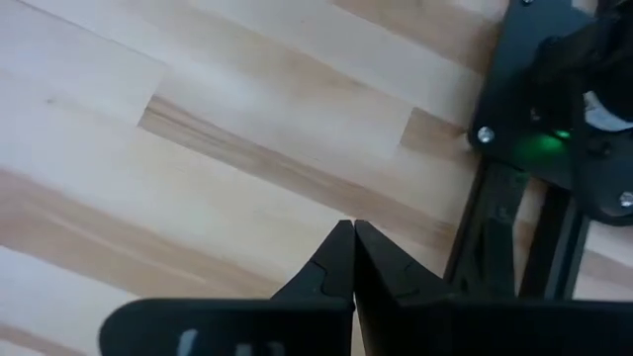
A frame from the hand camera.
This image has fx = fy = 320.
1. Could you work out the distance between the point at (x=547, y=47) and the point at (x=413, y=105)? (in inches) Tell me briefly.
The point at (x=547, y=47) and the point at (x=413, y=105) are 3.7 inches apart.
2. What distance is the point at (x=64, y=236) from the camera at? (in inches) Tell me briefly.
Measured from the camera, the point at (x=64, y=236) is 7.2 inches away.
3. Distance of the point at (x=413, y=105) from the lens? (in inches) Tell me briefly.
From the viewpoint of this photo, the point at (x=413, y=105) is 8.9 inches away.
